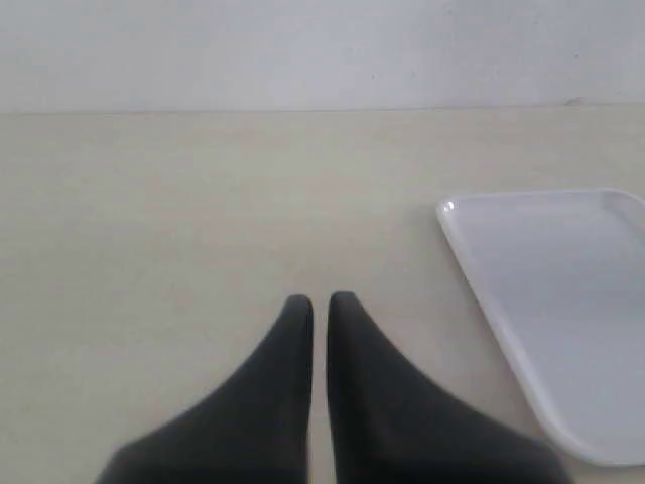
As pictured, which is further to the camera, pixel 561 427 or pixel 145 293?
pixel 145 293

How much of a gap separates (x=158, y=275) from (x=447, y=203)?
0.879ft

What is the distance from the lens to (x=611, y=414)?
29.3 cm

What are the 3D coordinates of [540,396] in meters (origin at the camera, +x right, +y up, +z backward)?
(0.132, -0.106, -0.300)

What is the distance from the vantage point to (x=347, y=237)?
0.44 m

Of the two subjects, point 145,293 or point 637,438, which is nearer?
point 637,438

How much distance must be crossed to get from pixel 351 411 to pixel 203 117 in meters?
0.62

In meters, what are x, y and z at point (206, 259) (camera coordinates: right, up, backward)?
(-0.095, -0.033, -0.411)

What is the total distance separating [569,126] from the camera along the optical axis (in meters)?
0.63

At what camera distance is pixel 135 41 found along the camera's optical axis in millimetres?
609

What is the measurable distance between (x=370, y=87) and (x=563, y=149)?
248mm

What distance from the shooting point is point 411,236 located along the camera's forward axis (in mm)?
438

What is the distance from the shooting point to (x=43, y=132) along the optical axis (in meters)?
0.61

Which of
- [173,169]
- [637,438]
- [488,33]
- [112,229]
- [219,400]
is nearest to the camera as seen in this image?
[219,400]

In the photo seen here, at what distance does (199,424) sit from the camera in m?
0.06

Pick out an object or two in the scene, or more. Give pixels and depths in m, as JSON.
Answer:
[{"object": "tray", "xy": [564, 301], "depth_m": 0.370}]

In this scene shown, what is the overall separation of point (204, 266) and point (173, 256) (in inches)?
1.21

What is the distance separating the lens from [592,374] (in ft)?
1.04
